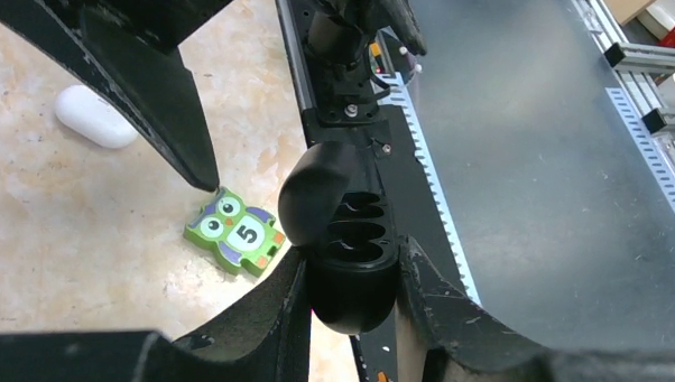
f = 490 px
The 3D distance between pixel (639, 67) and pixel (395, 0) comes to 76 centimetres.
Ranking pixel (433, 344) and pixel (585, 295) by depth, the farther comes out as pixel (585, 295).
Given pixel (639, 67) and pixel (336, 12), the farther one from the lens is pixel (639, 67).
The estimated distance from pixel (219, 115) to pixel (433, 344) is 42 centimetres.
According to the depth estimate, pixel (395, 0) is 14 centimetres from the camera.
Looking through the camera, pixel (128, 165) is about 40 centimetres away.
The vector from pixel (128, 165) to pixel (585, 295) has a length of 46 centimetres.
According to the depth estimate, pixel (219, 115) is 46 centimetres from the camera.
